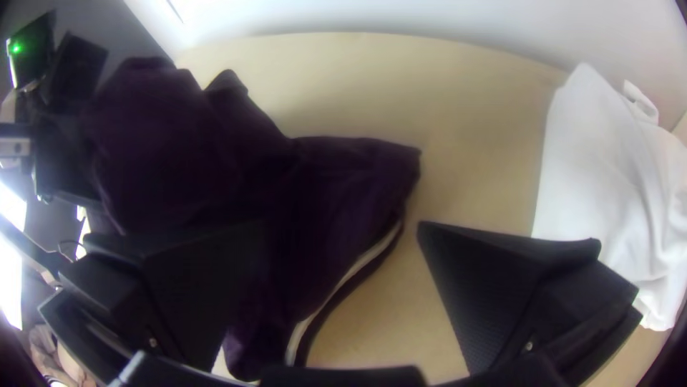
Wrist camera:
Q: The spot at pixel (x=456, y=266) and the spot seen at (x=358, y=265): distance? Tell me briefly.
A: Around 5.2 in.
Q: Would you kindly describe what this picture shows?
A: A wide-angle view shows black gripper fingers over a pale tan surface, with a crumpled dark purple cloth on the left and a white cloth on the right.
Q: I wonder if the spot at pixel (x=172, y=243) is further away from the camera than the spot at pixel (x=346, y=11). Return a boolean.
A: False
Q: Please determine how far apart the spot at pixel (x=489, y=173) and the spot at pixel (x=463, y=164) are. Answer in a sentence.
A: It's about 1.0 in.
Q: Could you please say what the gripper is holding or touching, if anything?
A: Nothing is visibly held between the gripper's open fingers, though the left one overlaps the dark purple cloth in view and may be touching it.
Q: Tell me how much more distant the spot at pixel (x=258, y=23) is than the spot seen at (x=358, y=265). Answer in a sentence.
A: The gap is 19.5 in.
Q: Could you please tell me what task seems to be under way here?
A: Handling or folding cloth items
